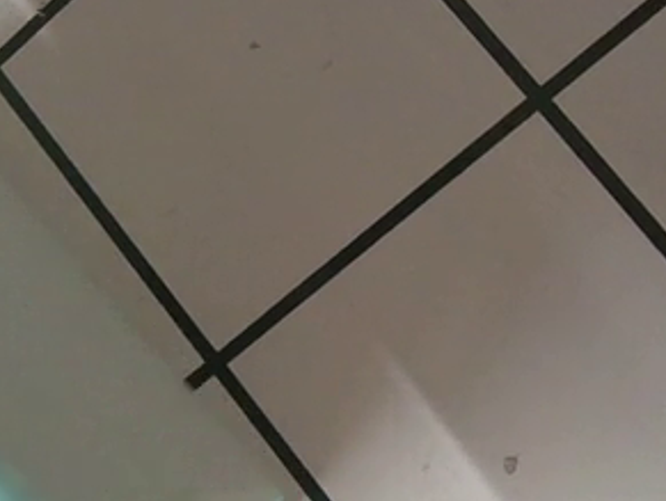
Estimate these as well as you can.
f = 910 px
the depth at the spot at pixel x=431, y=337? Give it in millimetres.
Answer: The camera is 216 mm from the spot at pixel x=431, y=337.
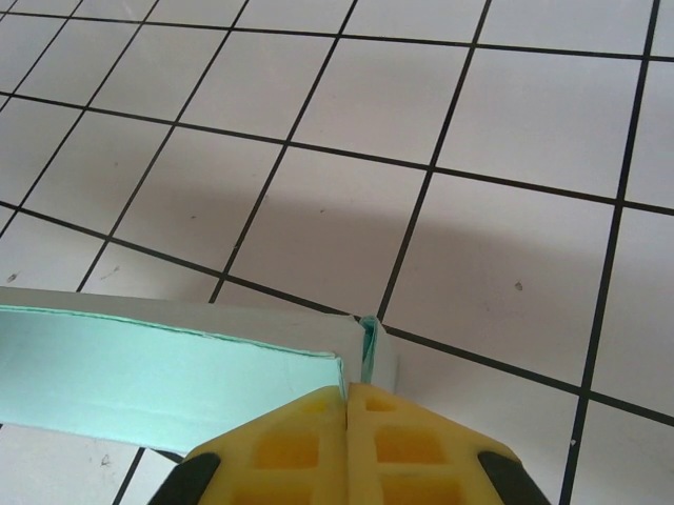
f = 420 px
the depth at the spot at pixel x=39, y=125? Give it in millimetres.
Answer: The camera is 359 mm from the spot at pixel x=39, y=125.
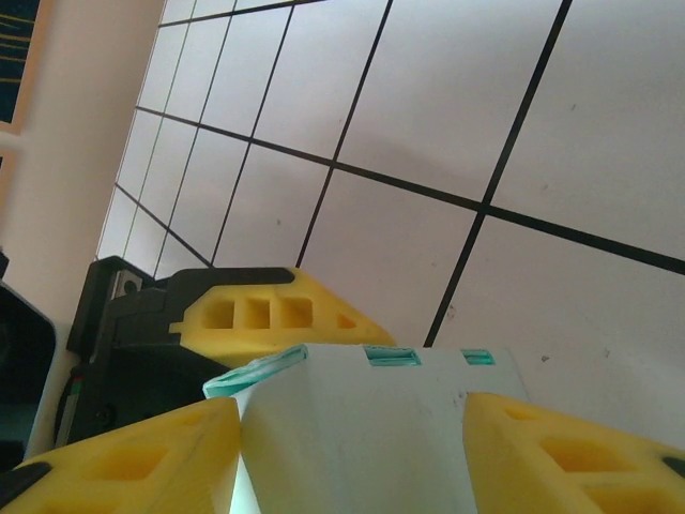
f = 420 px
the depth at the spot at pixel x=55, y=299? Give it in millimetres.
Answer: The camera is 593 mm from the spot at pixel x=55, y=299.
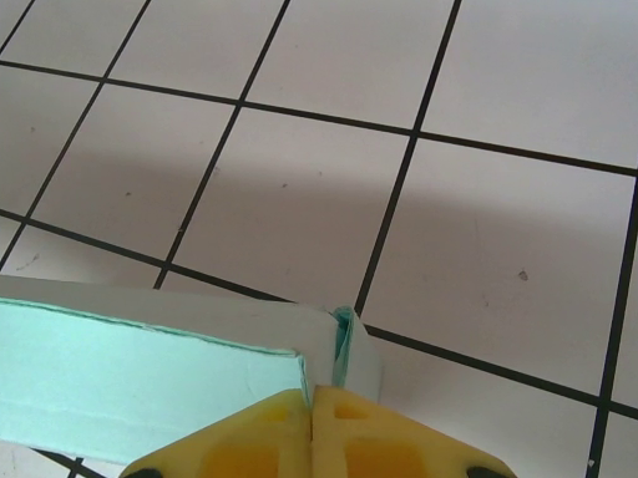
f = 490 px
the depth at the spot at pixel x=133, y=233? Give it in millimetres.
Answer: The camera is 258 mm from the spot at pixel x=133, y=233.
